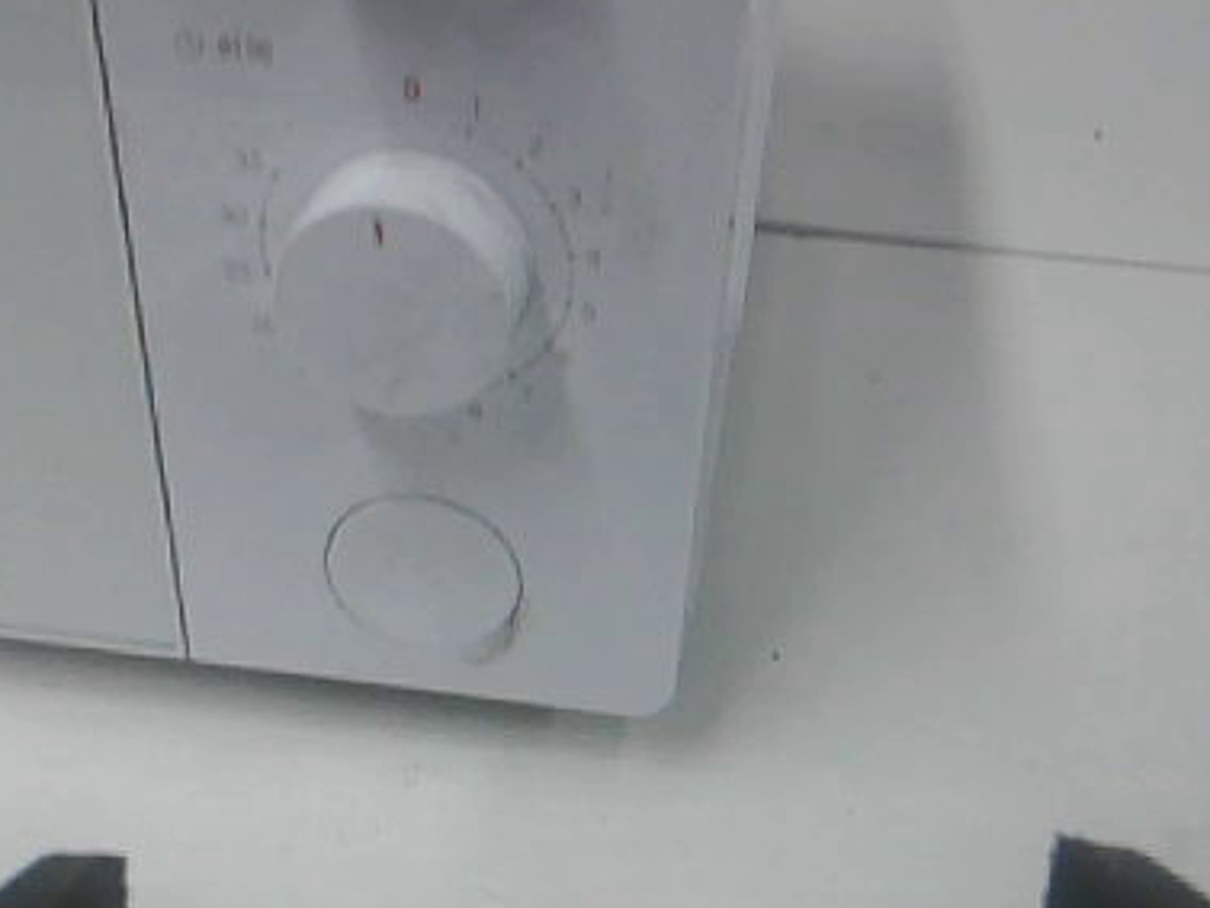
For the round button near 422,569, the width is 35mm.
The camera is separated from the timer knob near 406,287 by 232mm.
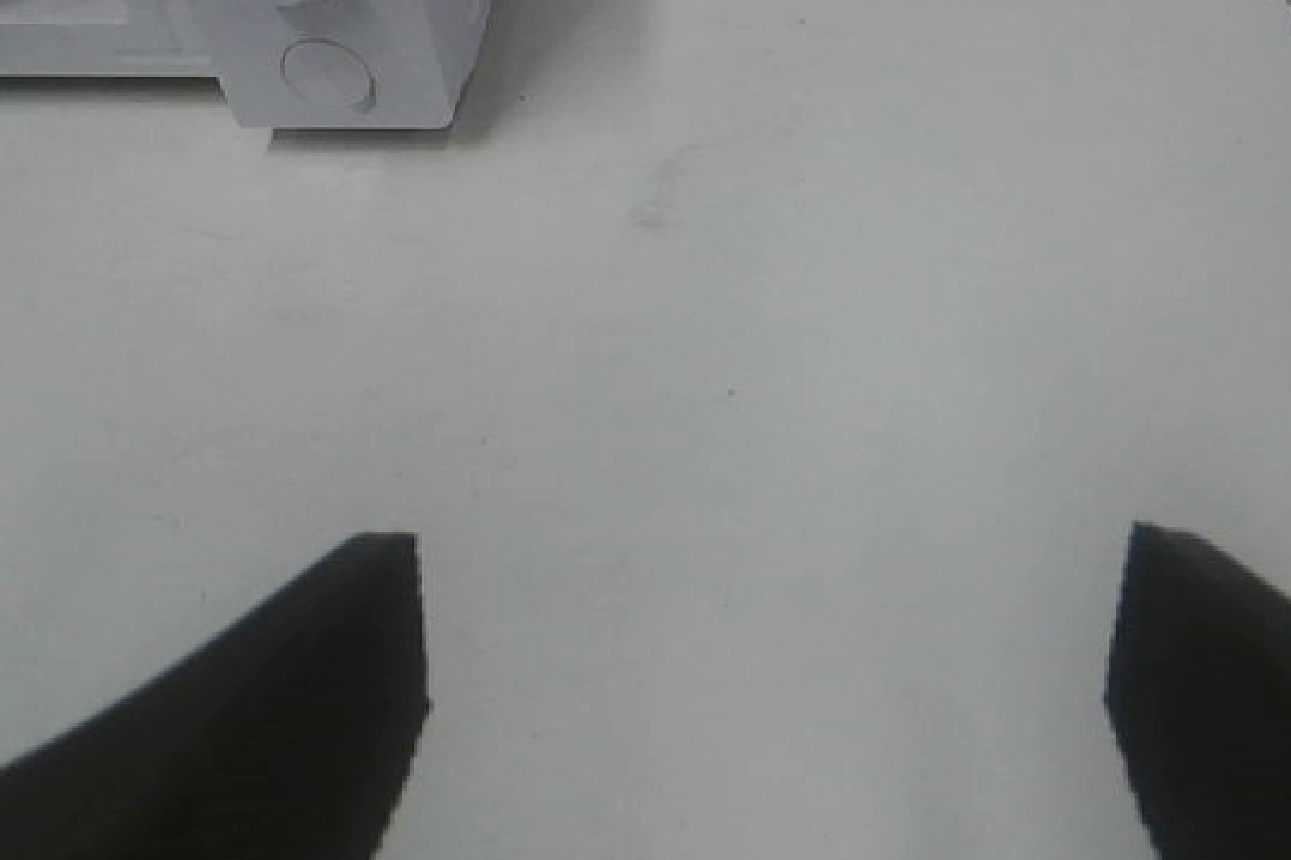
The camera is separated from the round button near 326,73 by 495mm.
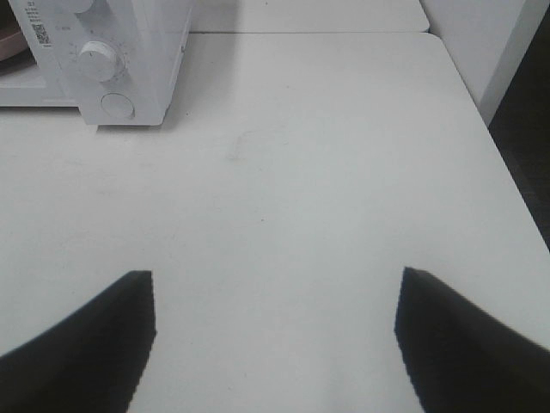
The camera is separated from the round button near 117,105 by 495mm.
